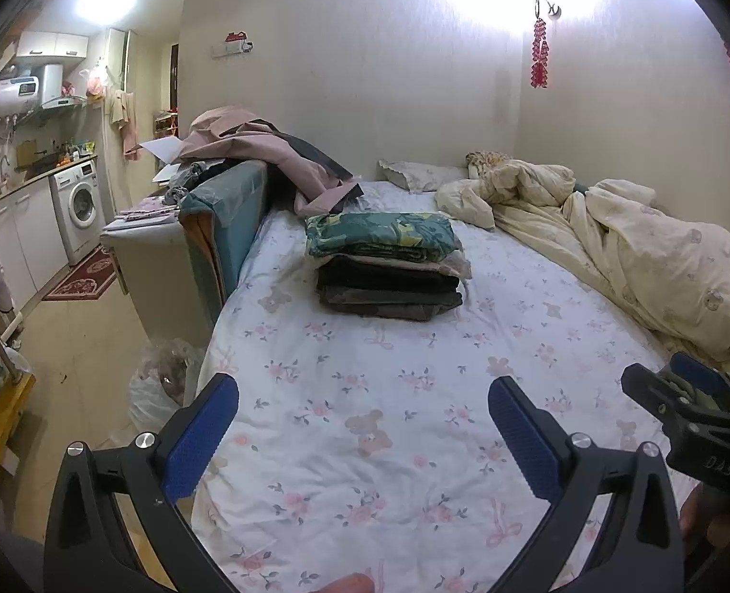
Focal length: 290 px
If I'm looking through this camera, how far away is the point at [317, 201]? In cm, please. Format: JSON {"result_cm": 84.8}
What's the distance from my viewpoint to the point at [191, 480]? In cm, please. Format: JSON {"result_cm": 6.7}
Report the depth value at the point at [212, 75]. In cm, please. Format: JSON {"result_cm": 107.3}
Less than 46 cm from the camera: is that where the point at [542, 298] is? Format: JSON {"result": false}
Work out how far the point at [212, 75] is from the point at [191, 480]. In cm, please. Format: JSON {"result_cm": 176.0}
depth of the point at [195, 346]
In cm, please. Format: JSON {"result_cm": 76.7}
